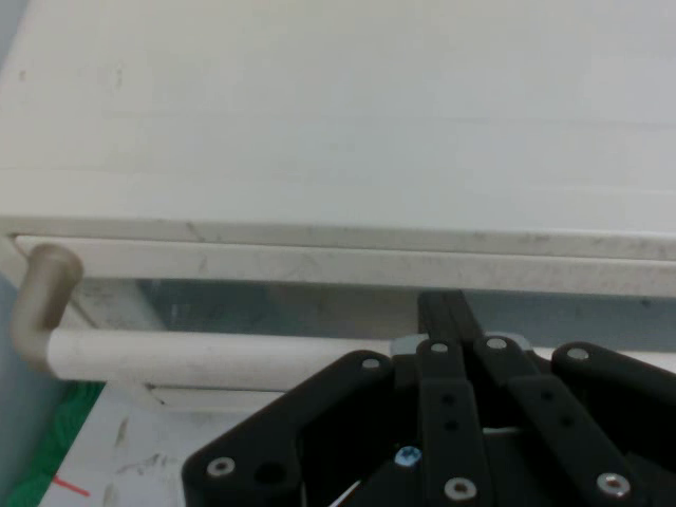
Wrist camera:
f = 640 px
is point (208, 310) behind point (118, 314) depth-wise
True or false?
true
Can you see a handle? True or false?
true
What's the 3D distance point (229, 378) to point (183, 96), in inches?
4.9
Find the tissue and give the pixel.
not found
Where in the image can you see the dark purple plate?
not in view
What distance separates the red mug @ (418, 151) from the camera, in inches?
not in frame
